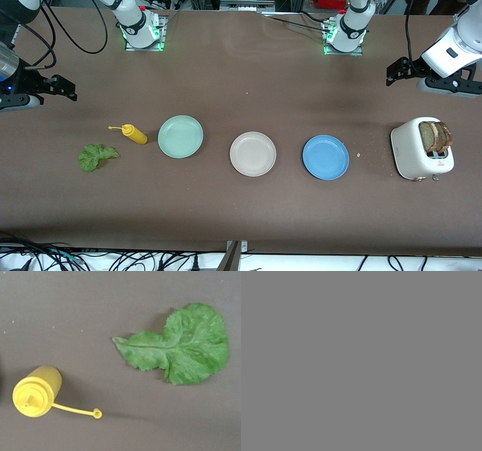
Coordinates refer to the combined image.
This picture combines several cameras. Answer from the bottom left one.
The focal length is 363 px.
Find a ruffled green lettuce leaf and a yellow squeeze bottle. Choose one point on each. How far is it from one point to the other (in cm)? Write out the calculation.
Ruffled green lettuce leaf: at (181, 345), depth ≈ 52.9 cm
Yellow squeeze bottle: at (36, 390), depth ≈ 40.6 cm
Gap in the image plane ≈ 20.2 cm
Depth gap = 52.9 - 40.6 = 12.3 cm
Distance = √(gap in the image plane² + depth gap²) = √(20.2² + 12.3²) = 23.7 cm
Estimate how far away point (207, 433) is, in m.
0.57
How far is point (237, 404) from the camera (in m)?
0.56
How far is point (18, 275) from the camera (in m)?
0.53
